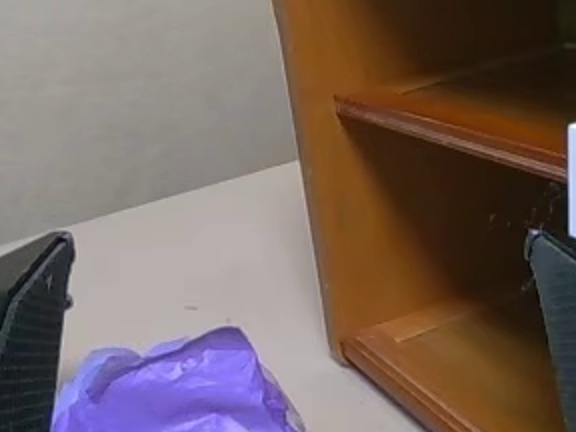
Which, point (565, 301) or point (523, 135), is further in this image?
point (523, 135)

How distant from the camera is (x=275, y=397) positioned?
1.132 feet

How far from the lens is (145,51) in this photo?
92.0 cm

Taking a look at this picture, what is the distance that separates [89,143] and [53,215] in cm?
9.8

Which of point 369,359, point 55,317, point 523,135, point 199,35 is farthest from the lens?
point 199,35

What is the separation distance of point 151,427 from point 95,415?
2.4 cm

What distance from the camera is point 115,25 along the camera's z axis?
0.90 m

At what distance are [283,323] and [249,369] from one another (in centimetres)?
16.9

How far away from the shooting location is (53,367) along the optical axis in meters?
0.10

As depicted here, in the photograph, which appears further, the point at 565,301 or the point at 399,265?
the point at 399,265

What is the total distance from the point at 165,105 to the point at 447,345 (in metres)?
0.61

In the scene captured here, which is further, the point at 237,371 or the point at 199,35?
the point at 199,35

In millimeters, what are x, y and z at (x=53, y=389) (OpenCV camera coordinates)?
(-29, 22, 96)

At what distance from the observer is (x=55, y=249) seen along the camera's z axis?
0.336 ft

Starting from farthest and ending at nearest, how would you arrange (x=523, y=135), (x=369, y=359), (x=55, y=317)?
(x=369, y=359)
(x=523, y=135)
(x=55, y=317)

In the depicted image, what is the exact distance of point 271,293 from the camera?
54.9cm

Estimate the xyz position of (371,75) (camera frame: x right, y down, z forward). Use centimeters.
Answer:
(4.1, -7.1, 39.7)

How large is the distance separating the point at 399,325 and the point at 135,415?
171mm

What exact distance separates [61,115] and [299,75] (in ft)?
1.93

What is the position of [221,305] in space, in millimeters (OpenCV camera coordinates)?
(-47, 61, 544)

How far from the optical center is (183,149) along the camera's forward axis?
0.97m

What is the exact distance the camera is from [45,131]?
904 millimetres

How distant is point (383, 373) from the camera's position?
1.354 ft
